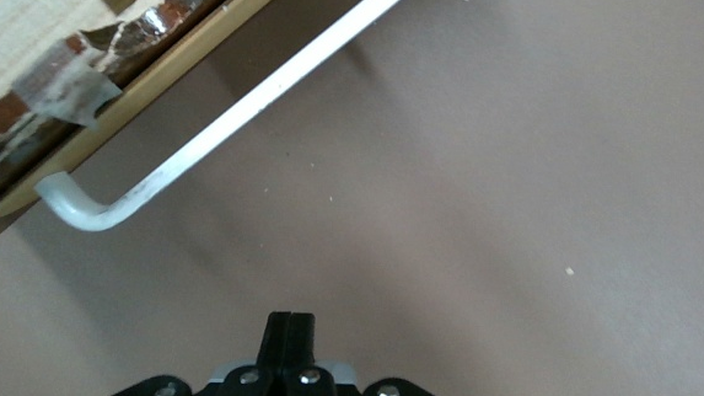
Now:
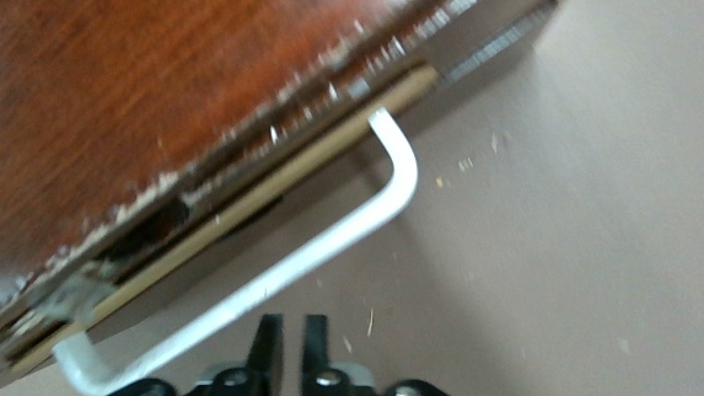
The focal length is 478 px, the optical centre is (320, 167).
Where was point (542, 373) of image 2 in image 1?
[390, 43]
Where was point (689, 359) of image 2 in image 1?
[514, 3]
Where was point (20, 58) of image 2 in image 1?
out of view
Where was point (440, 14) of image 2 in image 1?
out of view
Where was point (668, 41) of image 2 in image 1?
out of view
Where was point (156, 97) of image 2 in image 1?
out of view
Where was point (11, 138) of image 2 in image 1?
out of view
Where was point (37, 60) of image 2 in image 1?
out of view
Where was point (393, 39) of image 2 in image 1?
out of view
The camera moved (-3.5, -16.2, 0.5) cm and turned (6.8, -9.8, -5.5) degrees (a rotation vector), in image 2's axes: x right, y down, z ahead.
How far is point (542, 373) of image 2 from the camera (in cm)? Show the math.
Match in image 1: (390, 43)
Lens distortion: small
Corrected for the turn = (390, 43) rotated by (-6.8, 9.8, 5.5) degrees = (483, 109)
Parallax in y = 109 - 373 = -264 px
Pixels from centre = 109 - 167 = -58 px
Depth = (focal length × move down - pixels from centre × move ahead) / parallax = (478 × (-16.2) - (-58) × 0.5) / (-264) = (-7743.6 - (-29)) / (-264) = -7714.6 / (-264) = 29.2 cm
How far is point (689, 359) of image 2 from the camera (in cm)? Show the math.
Match in image 1: (514, 3)
Lens distortion: small
Corrected for the turn = (514, 3) rotated by (-6.8, 9.8, 5.5) degrees = (623, 77)
Parallax in y = 77 - 359 = -282 px
Pixels from centre = 77 - 167 = -90 px
Depth = (focal length × move down - pixels from centre × move ahead) / parallax = (478 × (-16.2) - (-90) × 0.5) / (-282) = (-7743.6 - (-45)) / (-282) = -7698.6 / (-282) = 27.3 cm
